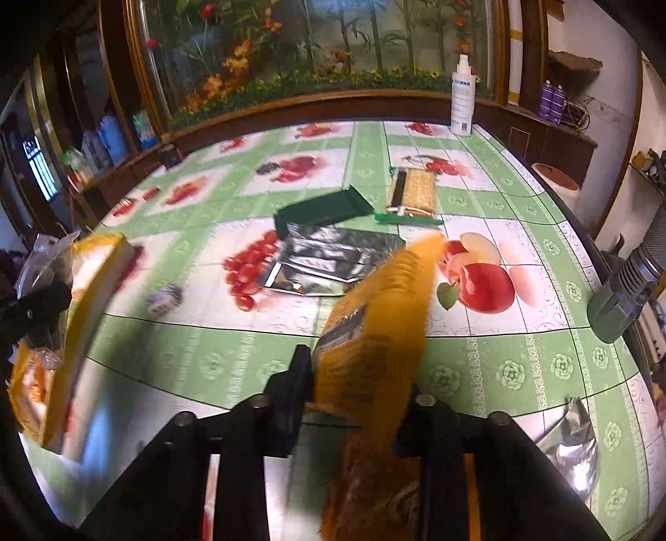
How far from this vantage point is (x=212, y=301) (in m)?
0.20

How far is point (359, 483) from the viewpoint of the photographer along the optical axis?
9.3cm

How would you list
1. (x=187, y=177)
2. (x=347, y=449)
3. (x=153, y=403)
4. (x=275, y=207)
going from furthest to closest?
1. (x=187, y=177)
2. (x=275, y=207)
3. (x=153, y=403)
4. (x=347, y=449)

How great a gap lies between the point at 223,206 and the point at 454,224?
27.7cm

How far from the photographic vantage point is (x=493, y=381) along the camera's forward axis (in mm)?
132

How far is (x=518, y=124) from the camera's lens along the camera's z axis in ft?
2.70

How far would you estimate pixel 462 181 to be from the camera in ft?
0.93

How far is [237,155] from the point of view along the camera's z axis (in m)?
0.44

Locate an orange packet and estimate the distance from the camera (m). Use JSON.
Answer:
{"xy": [374, 490], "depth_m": 0.089}

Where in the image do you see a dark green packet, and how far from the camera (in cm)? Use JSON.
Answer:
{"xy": [320, 210], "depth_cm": 25.0}

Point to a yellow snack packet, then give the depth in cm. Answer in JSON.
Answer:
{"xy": [383, 316], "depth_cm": 8.8}

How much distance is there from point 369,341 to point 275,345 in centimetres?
9.9

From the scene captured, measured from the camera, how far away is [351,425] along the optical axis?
0.426ft

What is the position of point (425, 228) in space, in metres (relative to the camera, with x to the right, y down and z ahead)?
(0.080, -0.055, 0.227)

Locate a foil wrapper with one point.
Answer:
[574, 441]

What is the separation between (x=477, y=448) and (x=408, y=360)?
0.04m

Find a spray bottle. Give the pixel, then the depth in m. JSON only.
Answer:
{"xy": [462, 99], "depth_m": 0.342}

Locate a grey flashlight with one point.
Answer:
[628, 286]

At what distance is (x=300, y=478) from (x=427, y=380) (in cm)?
9.4

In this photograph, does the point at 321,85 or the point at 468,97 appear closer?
the point at 468,97

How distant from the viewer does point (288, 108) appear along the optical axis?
96.2 cm

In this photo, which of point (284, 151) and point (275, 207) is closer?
point (275, 207)

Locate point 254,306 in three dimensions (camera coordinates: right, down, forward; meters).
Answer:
(-0.066, 0.015, 0.190)
